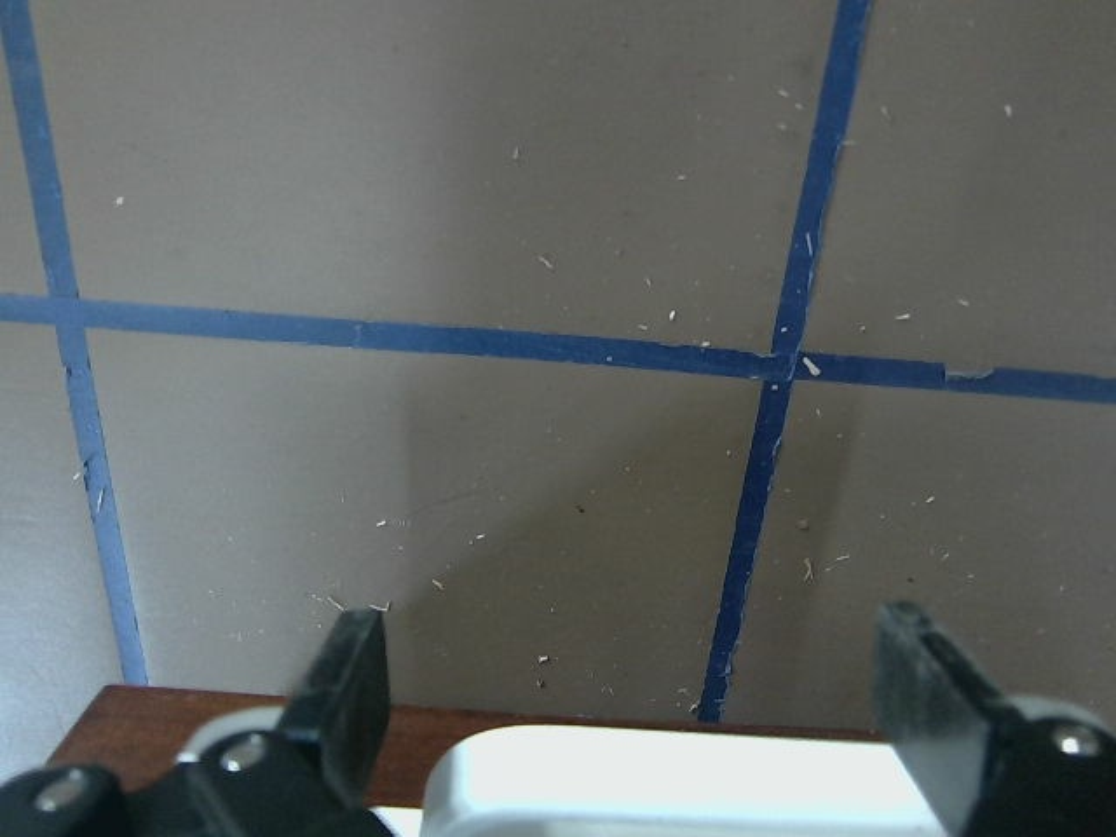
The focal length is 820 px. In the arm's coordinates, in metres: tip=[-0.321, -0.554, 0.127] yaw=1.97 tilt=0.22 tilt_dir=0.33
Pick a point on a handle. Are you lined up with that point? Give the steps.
Handle: at (682, 778)
Where the gripper would land: (618, 377)
Offset right in the image ≈ 0.010 m
Offset up in the image ≈ -0.028 m
Image right, in the arm's axes = (cos(yaw), sin(yaw)) = (cos(1.97), sin(1.97)) = (-0.389, 0.921)
Image up, in the arm's axes = (-sin(yaw), cos(yaw)) = (-0.921, -0.389)
Move = offset right × image right + offset up × image up = 0.010 × (-0.389, 0.921) + (-0.028) × (-0.921, -0.389) = (0.022, 0.020) m
Goal = tip + move = (-0.321, -0.554) + (0.022, 0.020) = (-0.299, -0.534) m
Distance to move = √(0.022² + 0.020²) = 0.030 m
Lined up (within 0.02 m)? 0.030 ≥ 0.02, so no
